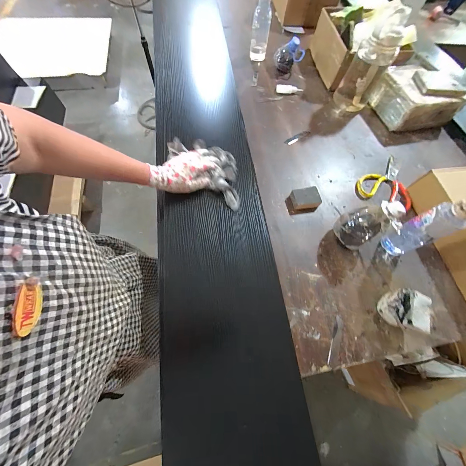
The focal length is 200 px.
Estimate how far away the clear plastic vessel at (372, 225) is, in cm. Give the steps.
Edge pixels: (337, 239), (401, 203)
Actual span parallel to the image plane ≈ 16.3 cm
Span in the image = √((401 - 337)² + (239 - 203)²) = 73 px
Distance from the camera = focal length × actual span / span in the image = 200 × 16.3 / 73 = 44.7 cm
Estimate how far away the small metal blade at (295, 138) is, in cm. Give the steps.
Edge pixels: (285, 143), (309, 131)
Actual span parallel to the image plane ≈ 8.9 cm
Span in the image = √((309 - 285)² + (143 - 131)²) = 27 px
Distance from the camera = focal length × actual span / span in the image = 200 × 8.9 / 27 = 65.9 cm
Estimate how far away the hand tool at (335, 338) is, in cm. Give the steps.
Edge pixels: (339, 315), (331, 368)
Actual span parallel to the image plane ≈ 11.2 cm
Span in the image = √((339 - 331)² + (368 - 315)²) = 54 px
Distance from the camera = focal length × actual span / span in the image = 200 × 11.2 / 54 = 41.5 cm
